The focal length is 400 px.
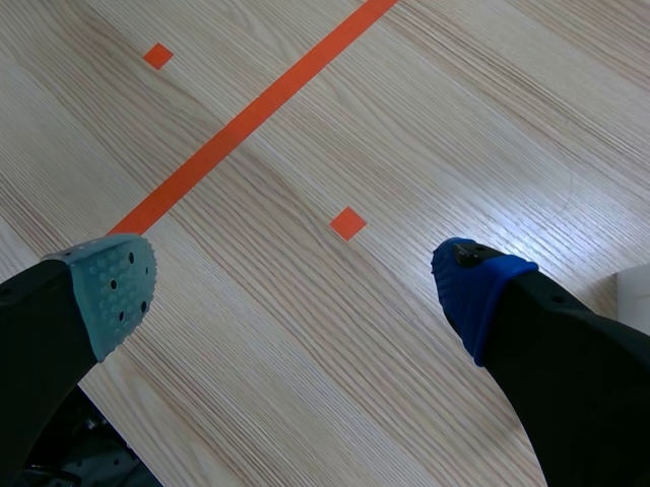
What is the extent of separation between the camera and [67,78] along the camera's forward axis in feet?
1.081

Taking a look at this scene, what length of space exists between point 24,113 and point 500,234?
0.391 meters

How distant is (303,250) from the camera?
11.53 inches

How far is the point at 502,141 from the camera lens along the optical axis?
0.314 meters

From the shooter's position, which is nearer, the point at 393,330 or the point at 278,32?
the point at 393,330

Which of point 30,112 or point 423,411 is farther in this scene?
point 30,112

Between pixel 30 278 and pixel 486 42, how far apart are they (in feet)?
1.211

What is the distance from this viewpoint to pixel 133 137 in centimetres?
31.5

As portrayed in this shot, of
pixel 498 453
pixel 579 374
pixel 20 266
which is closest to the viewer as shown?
pixel 579 374

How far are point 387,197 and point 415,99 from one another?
89 mm

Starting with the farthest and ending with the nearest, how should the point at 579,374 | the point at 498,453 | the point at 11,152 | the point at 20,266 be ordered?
the point at 11,152 → the point at 20,266 → the point at 498,453 → the point at 579,374

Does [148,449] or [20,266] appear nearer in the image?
[148,449]

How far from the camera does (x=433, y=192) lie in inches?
11.96

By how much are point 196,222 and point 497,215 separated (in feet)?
0.742

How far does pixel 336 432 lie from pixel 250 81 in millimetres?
277

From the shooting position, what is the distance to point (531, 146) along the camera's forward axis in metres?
0.313

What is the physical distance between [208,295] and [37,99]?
0.737 ft

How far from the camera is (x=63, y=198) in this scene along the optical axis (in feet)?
0.993

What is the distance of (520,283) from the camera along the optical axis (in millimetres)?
87

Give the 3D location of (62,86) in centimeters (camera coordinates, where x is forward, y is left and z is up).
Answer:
(32.8, 22.5, 13.0)

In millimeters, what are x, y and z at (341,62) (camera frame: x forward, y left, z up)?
(333, -9, 151)

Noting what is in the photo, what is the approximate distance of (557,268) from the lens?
28.8cm

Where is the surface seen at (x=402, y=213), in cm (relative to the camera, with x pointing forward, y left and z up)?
(30.0, -5.4, 2.1)
